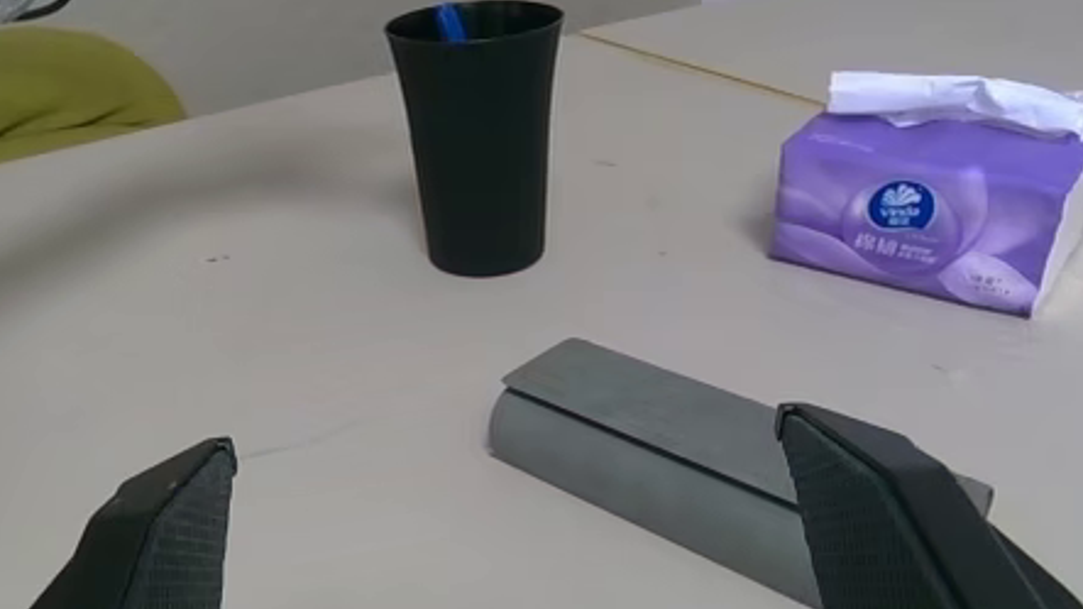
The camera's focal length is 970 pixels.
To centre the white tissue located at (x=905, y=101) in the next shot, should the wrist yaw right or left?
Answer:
right
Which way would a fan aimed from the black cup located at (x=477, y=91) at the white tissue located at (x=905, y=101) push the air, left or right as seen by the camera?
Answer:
right
